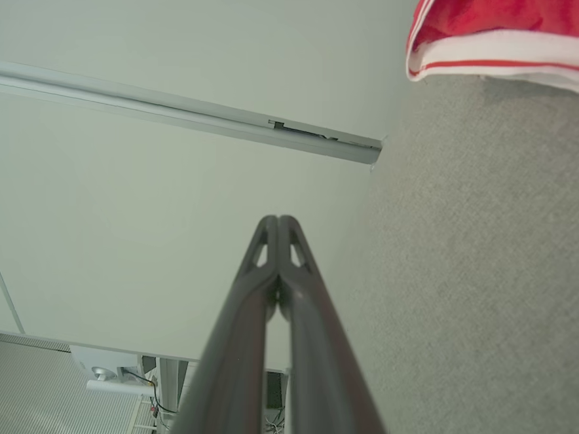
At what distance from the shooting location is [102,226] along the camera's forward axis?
88.7cm

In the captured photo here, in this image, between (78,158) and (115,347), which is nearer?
(78,158)

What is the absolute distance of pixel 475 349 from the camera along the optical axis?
19.6cm

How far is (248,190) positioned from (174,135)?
219 millimetres

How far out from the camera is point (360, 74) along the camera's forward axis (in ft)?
2.086

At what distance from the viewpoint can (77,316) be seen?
1146 mm

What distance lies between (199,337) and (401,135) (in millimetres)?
1122

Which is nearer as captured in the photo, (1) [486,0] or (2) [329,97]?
(1) [486,0]

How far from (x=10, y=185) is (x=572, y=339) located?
108.3 cm

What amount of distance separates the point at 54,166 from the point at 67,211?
141 millimetres

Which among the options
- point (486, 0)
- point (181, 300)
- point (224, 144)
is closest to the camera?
point (486, 0)

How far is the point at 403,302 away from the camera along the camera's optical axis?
27.9cm

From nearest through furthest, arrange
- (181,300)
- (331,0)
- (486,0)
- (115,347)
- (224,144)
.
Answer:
(486,0) → (331,0) → (224,144) → (181,300) → (115,347)

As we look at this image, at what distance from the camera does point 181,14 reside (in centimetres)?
56.9

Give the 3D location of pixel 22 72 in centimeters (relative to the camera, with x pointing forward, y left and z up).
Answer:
(62.1, 54.8, 29.6)

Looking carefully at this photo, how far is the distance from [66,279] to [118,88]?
70.7cm

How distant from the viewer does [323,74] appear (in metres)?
0.637

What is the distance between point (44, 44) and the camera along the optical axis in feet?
1.954

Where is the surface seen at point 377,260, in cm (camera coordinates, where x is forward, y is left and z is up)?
(34.7, -9.4, -4.6)

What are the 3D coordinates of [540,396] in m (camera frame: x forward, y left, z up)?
(0.154, -0.121, -0.087)

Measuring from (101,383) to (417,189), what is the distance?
1.602m

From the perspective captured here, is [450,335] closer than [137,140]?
Yes

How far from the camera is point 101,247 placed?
936 millimetres
